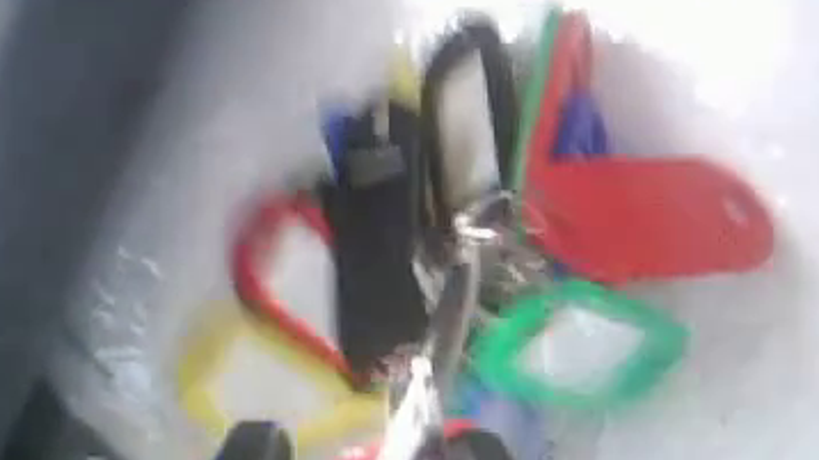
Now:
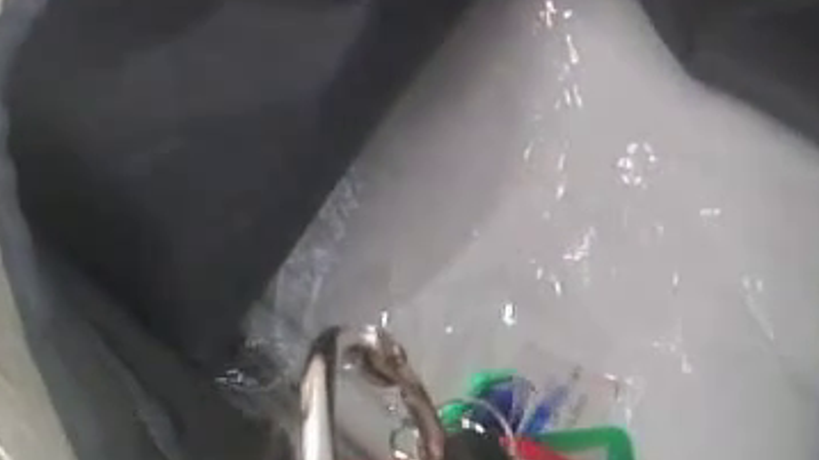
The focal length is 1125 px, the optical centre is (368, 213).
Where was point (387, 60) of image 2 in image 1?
out of view
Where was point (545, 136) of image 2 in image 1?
[433, 18]
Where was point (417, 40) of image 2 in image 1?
out of view
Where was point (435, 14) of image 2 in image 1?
out of view
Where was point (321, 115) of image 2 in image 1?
[74, 79]
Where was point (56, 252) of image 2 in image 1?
out of view
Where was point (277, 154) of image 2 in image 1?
[20, 155]
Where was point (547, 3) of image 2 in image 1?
out of view
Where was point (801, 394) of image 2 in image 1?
out of view
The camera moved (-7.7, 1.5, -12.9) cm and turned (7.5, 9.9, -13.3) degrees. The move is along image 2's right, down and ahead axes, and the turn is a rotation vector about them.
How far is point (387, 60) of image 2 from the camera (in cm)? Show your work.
Same point in image 1: out of view, so can't triangulate
Depth by eye ≈ 35.6 cm
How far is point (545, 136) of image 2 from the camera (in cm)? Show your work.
Same point in image 1: (433, 18)
Lens distortion: small
With the camera's turn undone = (433, 18) rotated by (-7.5, -9.9, 13.3) degrees = (266, 163)
Parallax in x = 266 − 545 = -279 px
Pixels from centre = 266 − 368 = -102 px
Depth = (focal length × move right − pixels from centre × move ahead) / parallax = (1125 × (-7.7) − (-102) × (-12.9)) / (-279) = (-8662.5 − 1315.8) / (-279) = -9978.3 / (-279) = 35.8 cm
